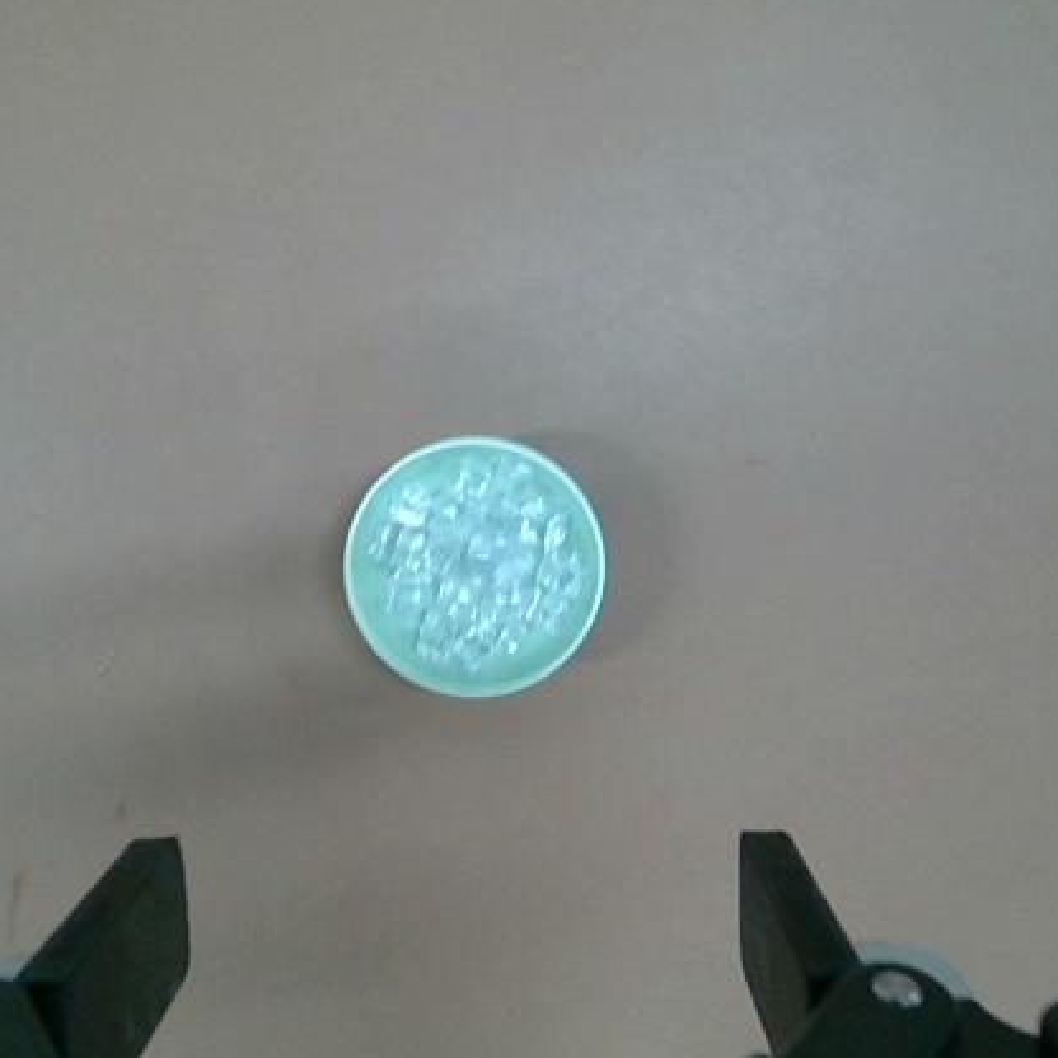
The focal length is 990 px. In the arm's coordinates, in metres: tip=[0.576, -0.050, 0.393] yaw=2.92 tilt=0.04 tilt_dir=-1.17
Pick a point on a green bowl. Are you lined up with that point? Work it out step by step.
Green bowl: at (433, 466)
Where the gripper would land: (516, 551)
Gap right in the picture ~ -0.043 m
Gap up in the picture ~ 0.047 m
Picture right, in the arm's axes = (cos(yaw), sin(yaw)) = (cos(2.92), sin(2.92)) = (-0.976, 0.220)
Picture up, in the arm's axes = (-sin(yaw), cos(yaw)) = (-0.220, -0.976)
Move = gap right * picture right + gap up * picture up = -0.043 * (-0.976, 0.220) + 0.047 * (-0.220, -0.976) = (0.032, -0.055) m
New position = tip + move = (0.576, -0.050) + (0.032, -0.055) = (0.608, -0.105) m
Distance to move = sqrt(0.032**2 + (-0.055)**2) = 0.064 m
Lined up (within 0.02 m)? 0.064 >= 0.02, so no
